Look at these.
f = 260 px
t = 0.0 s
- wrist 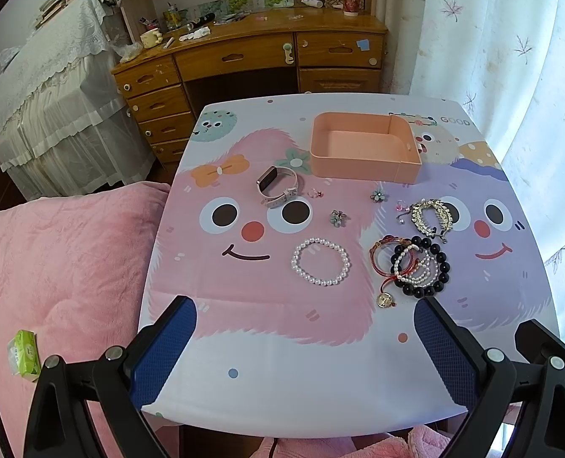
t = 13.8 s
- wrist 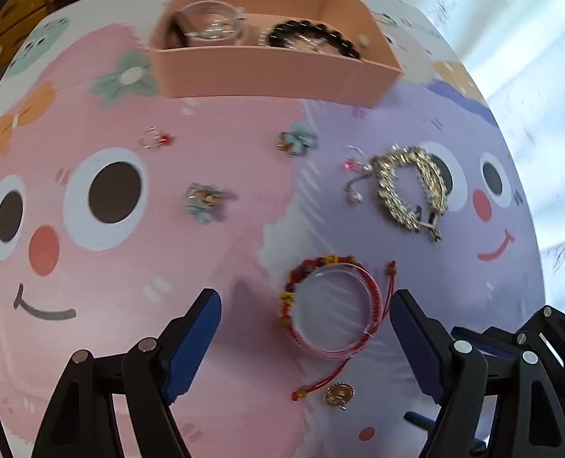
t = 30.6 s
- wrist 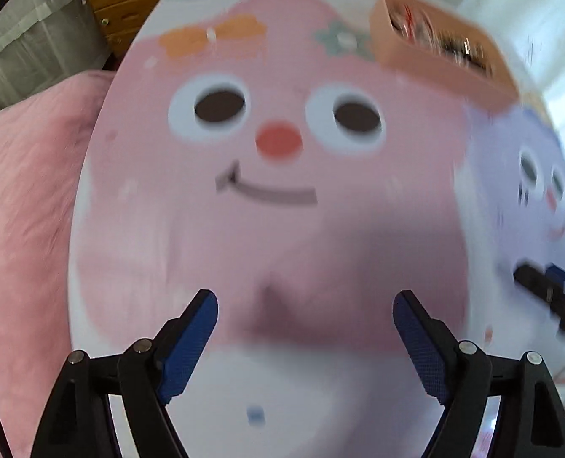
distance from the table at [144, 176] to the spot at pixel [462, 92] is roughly 12 inches
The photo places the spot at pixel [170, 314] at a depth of 6 inches.
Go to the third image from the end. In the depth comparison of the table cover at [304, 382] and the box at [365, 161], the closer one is the table cover.
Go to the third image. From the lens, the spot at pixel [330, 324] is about 6 inches away.
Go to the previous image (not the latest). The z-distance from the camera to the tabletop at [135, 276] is 5 inches.
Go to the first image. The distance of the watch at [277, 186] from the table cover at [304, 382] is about 12 inches.
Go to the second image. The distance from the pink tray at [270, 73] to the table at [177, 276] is 6 inches.
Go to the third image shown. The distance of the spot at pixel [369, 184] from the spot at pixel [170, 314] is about 7 inches.
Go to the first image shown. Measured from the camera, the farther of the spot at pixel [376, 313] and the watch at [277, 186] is the watch at [277, 186].
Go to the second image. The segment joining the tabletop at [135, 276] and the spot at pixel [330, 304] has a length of 5 inches.
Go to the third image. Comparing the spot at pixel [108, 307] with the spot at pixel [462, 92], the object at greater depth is the spot at pixel [462, 92].
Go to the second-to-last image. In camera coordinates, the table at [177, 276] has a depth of 5 inches.
